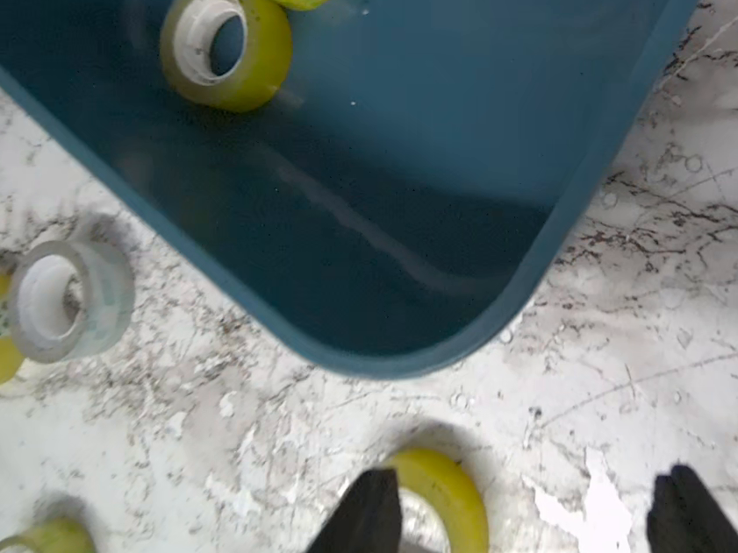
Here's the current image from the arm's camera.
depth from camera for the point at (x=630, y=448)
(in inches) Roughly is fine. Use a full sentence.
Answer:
The camera sees the point at (x=630, y=448) at a depth of 7 in.
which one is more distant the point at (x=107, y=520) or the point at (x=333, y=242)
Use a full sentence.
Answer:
Between the point at (x=107, y=520) and the point at (x=333, y=242), the more distant from the lens is the point at (x=107, y=520).
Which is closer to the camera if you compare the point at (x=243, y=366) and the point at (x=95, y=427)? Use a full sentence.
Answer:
In the depth comparison of the point at (x=243, y=366) and the point at (x=95, y=427), the closer one is the point at (x=243, y=366).
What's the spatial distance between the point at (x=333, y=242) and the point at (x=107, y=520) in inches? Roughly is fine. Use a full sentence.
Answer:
The real-world distance between the point at (x=333, y=242) and the point at (x=107, y=520) is approximately 6 in.
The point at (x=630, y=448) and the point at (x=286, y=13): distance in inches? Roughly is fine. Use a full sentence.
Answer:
The real-world distance between the point at (x=630, y=448) and the point at (x=286, y=13) is approximately 8 in.
